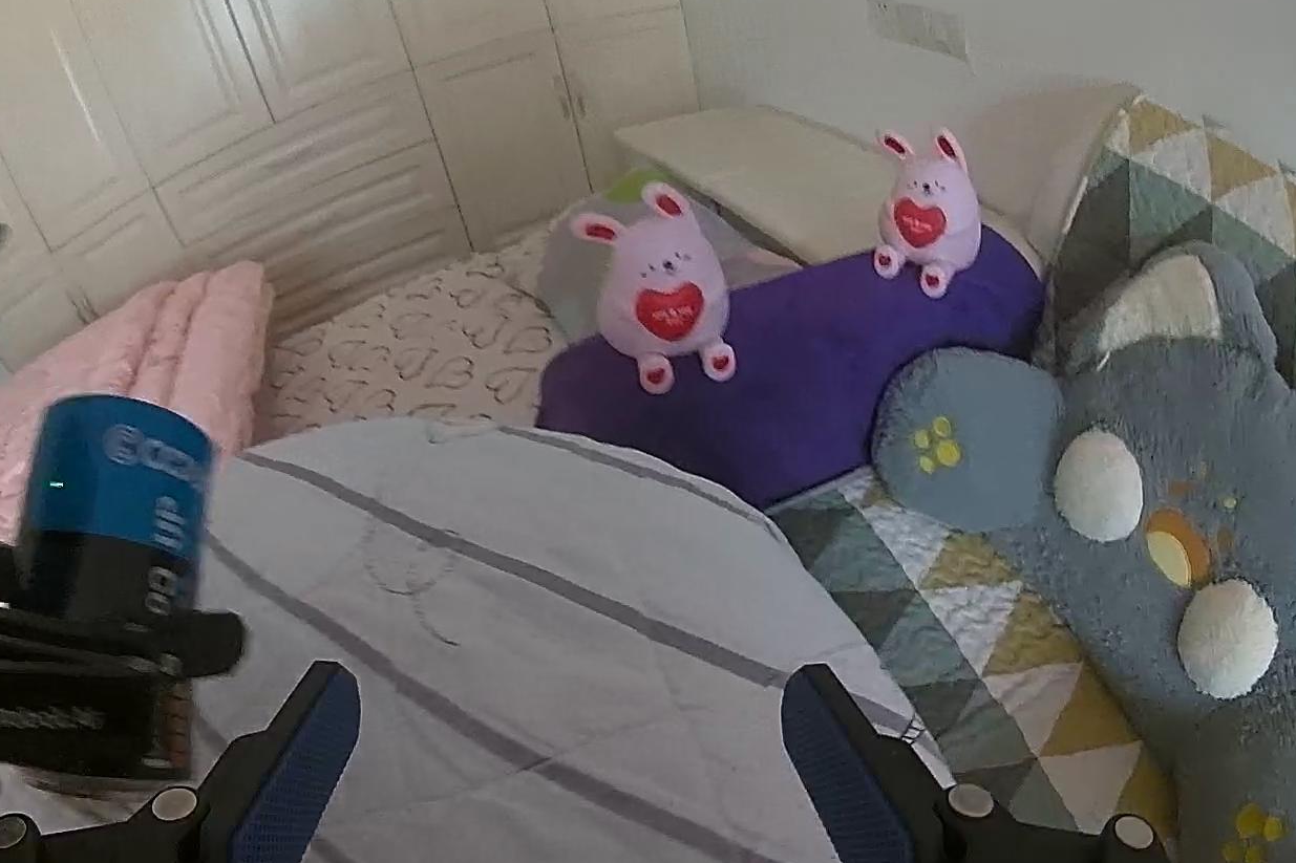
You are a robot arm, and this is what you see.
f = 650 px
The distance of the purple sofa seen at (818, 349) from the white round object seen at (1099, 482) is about 11.2 inches.
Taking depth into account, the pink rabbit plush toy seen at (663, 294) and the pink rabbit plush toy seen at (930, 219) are 11.9 inches apart.
